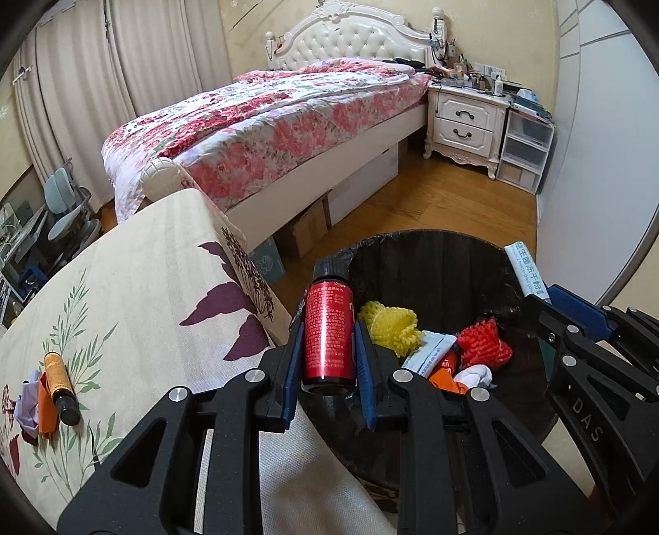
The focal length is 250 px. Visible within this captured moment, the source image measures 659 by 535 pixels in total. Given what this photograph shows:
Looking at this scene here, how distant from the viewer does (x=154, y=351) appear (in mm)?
131

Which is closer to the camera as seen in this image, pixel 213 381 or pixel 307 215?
pixel 213 381

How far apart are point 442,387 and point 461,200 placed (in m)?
1.310

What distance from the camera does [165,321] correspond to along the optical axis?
14.8 cm

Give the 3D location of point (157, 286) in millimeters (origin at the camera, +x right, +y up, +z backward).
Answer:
(-139, -17, -171)

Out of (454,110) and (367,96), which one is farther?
(454,110)

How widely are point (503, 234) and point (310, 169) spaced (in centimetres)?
96.6

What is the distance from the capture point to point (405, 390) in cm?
7.0

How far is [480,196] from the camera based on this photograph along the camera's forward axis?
4.154 ft

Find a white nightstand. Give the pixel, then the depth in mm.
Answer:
(466,119), 1238 mm

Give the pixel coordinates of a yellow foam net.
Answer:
[391, 325]

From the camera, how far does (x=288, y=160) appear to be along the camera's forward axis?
2.364 feet

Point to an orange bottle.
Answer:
[61,383]

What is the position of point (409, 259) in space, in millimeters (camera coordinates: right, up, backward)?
(91, 7, -285)

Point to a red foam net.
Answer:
(486, 342)

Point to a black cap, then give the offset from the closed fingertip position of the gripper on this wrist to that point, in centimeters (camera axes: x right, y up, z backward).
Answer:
(331, 268), offset (0.1, 3.3, 0.2)

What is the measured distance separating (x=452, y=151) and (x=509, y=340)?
5.311 feet

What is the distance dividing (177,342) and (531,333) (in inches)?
12.59

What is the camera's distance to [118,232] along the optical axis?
0.791 ft

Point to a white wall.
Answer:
(597,165)

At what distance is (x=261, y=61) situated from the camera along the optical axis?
2.204 meters

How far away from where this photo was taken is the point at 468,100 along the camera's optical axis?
1134 millimetres

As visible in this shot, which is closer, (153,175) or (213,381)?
(213,381)
